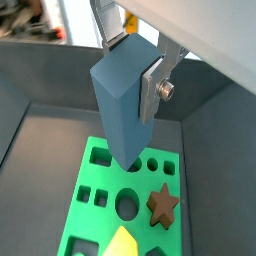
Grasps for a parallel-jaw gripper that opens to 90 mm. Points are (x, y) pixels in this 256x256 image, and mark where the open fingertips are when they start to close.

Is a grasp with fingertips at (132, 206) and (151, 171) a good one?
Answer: No

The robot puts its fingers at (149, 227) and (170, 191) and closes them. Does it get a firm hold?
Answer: Yes

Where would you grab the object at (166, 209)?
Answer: [[146, 191], [176, 228]]

